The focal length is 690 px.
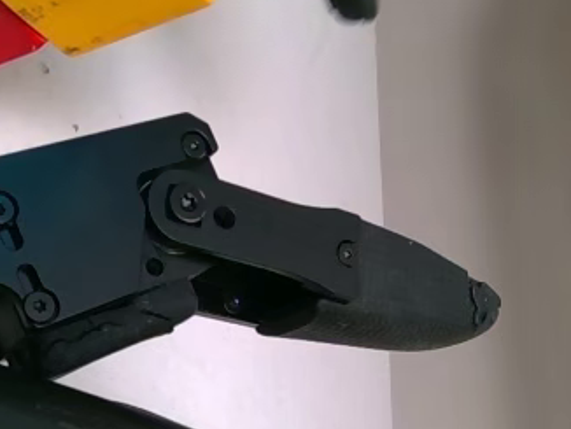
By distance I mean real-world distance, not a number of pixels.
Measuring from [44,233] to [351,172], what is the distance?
63.2 cm

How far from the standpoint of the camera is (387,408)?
25.91 inches

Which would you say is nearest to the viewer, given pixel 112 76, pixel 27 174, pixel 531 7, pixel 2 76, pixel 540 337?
pixel 27 174

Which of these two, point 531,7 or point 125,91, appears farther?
point 531,7

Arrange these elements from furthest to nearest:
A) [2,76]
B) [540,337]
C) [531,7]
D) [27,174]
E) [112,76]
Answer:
[531,7] > [540,337] > [112,76] > [2,76] > [27,174]

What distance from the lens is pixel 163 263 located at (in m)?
0.090

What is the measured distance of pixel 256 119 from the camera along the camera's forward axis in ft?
1.584

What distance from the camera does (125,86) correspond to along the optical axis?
1.084 feet

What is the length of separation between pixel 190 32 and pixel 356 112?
382 millimetres

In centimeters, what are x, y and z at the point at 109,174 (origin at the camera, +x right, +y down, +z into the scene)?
(-2.3, -0.5, 8.9)

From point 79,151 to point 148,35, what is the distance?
28.8cm

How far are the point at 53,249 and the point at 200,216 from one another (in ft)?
0.065

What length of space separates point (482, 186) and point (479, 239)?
82 millimetres

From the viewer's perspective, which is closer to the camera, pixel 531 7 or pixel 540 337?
pixel 540 337

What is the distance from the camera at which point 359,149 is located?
0.757 meters

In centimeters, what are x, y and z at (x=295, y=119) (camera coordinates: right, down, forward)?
(0.6, -7.4, 56.6)

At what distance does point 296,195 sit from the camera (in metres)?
0.531

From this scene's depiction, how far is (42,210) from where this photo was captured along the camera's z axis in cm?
8.3

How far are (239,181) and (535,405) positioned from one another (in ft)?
1.924

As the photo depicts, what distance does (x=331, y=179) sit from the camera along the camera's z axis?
0.631 meters

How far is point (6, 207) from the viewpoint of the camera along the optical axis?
8.0cm

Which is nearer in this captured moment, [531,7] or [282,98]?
[282,98]

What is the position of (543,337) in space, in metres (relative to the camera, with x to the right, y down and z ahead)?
(0.326, 0.157, 0.883)
